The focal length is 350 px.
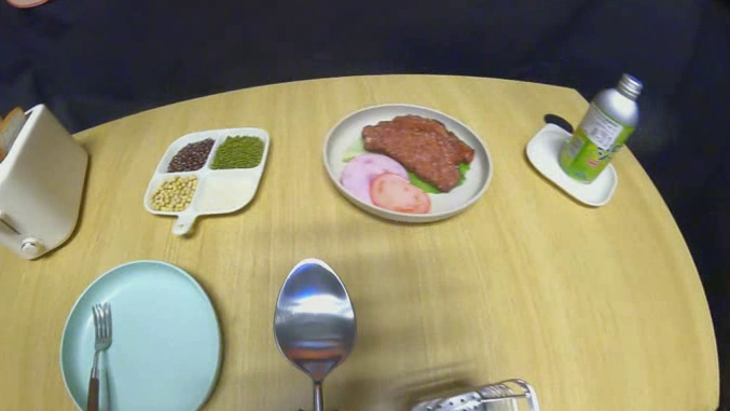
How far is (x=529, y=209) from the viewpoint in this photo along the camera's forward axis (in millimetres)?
403

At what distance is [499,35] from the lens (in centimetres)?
58.5

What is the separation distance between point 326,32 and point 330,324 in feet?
2.008

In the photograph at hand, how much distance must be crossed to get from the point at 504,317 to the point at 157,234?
0.409m

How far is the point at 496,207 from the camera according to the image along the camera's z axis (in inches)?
15.89

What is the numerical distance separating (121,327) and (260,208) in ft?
0.738

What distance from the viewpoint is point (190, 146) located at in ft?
1.535

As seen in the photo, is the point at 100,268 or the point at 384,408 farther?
the point at 100,268

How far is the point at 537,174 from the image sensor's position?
1.459 ft

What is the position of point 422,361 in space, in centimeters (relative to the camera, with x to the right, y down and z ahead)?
(5.6, 15.9, 28.8)

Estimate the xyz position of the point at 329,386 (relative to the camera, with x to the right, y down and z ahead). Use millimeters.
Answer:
(-28, 183, 273)

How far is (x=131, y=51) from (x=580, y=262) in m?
0.840

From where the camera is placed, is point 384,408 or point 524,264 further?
point 524,264

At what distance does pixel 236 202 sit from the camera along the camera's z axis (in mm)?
395

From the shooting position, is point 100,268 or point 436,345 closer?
point 436,345

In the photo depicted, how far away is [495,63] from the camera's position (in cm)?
65.1

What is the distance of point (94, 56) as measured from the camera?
50.7 cm

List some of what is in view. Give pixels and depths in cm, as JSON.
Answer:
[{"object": "round light-blue plate", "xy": [160, 344], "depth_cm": 28.3}]
